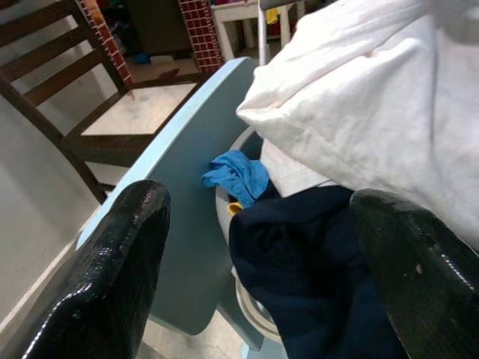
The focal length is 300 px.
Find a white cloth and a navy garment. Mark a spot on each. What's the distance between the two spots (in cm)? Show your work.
White cloth: pixel (290, 176), depth ≈ 21.7 cm
Navy garment: pixel (298, 258), depth ≈ 22.1 cm
Difference in the image plane ≈ 6.1 cm
Depth difference = 22.1 - 21.7 = 0.4 cm
Straight-line distance = sqrt(difference in the image plane^2 + depth difference^2) = sqrt(6.1^2 + 0.4^2) = 6.1 cm
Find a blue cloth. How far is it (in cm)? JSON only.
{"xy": [242, 176], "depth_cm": 35.1}
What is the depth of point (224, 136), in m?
0.421
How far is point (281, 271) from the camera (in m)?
0.223
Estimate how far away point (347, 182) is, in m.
0.200
